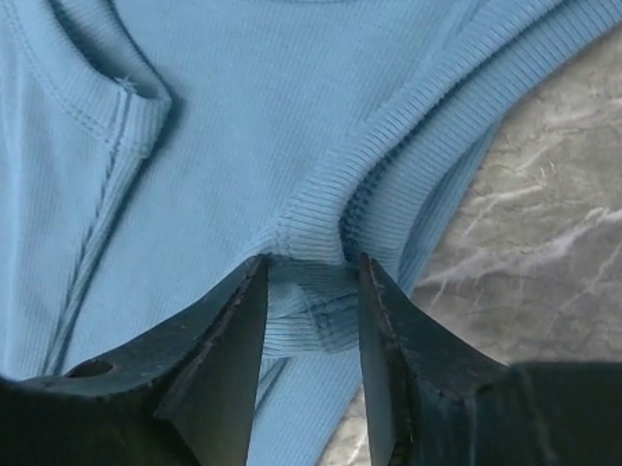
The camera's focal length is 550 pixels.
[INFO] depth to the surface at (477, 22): 130 mm
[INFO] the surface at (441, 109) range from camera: 139 mm
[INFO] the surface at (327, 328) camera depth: 166 mm
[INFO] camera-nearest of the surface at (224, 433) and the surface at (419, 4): the surface at (224, 433)
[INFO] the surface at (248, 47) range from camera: 165 mm
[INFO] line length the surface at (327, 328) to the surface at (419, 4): 97 mm
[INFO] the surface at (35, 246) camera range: 198 mm
